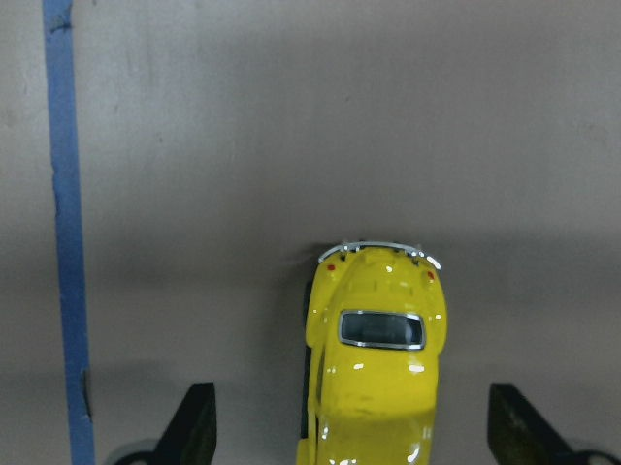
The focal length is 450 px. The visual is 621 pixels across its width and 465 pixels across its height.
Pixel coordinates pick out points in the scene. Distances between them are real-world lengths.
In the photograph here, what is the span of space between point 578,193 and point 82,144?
0.179 m

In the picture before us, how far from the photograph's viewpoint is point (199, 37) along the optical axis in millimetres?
157

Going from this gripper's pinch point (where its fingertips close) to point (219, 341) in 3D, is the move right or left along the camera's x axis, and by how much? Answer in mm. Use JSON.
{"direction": "left", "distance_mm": 49}

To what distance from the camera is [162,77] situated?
0.159m

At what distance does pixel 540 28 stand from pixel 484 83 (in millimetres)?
25

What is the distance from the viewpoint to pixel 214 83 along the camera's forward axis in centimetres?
15.9

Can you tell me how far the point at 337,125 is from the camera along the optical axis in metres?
0.159

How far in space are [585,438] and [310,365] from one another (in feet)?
0.378

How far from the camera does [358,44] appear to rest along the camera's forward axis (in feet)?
0.508

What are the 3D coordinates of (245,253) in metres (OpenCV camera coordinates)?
(-0.025, 0.007, 0.168)

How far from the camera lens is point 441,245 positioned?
165mm

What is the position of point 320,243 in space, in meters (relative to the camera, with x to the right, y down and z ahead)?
(0.003, 0.003, 0.167)

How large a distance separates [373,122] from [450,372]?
9.9cm

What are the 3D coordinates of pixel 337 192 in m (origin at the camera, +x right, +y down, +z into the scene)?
(0.009, -0.015, 0.163)

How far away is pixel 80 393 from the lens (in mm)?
180

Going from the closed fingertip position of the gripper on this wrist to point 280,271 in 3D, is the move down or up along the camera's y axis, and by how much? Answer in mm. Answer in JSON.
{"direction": "up", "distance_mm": 43}

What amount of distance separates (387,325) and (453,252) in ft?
0.145

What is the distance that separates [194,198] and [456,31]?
0.109 meters

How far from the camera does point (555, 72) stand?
154 millimetres

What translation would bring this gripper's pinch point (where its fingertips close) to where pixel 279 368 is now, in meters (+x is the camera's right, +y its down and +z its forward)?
(-0.025, -0.005, 0.015)

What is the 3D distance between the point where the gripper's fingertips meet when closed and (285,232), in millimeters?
62

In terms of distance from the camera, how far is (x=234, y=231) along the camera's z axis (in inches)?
6.57

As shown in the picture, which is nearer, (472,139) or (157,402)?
(472,139)
